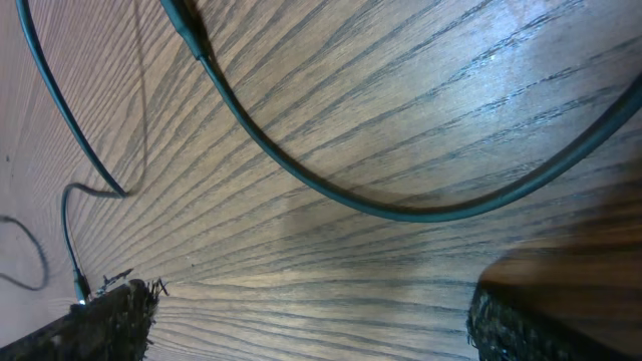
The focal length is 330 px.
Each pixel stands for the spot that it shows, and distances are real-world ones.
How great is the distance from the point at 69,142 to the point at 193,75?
198 millimetres

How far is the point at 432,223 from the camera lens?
0.319ft

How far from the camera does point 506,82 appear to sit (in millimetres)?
77

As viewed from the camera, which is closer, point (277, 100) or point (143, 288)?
point (143, 288)

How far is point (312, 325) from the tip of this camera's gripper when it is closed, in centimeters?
5.8

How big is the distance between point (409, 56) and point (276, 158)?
62mm

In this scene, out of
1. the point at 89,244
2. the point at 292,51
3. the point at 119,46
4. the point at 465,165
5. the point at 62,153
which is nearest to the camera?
the point at 465,165

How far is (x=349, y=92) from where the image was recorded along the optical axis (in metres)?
0.10

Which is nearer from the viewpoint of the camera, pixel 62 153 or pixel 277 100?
pixel 277 100

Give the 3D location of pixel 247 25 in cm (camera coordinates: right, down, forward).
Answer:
(-2.6, -5.7, 12.0)

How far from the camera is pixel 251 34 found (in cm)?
12.0

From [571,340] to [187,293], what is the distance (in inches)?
8.16

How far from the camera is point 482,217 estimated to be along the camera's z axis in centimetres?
8.8

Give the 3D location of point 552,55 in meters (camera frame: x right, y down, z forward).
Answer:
(0.051, -0.027, 0.070)

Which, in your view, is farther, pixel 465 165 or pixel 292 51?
pixel 292 51

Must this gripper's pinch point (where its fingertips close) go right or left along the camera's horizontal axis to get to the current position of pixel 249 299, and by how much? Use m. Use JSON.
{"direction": "left", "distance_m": 0.036}

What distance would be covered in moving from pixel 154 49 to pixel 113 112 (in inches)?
2.78

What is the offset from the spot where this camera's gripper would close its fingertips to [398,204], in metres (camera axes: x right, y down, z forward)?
(0.025, -0.027, 0.007)

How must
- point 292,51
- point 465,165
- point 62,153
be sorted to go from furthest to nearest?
point 62,153, point 292,51, point 465,165

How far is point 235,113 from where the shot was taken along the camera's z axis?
5.31 inches

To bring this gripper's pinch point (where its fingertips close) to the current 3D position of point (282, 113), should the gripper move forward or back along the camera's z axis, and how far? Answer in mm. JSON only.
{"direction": "forward", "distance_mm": 26}

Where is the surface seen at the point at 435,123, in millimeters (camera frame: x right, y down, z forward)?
(32, -15, 89)

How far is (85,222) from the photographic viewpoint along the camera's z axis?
0.30m

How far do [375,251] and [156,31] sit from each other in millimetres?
143

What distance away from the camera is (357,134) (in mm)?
105

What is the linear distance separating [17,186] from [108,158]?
345 millimetres

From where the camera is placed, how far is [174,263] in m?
0.21
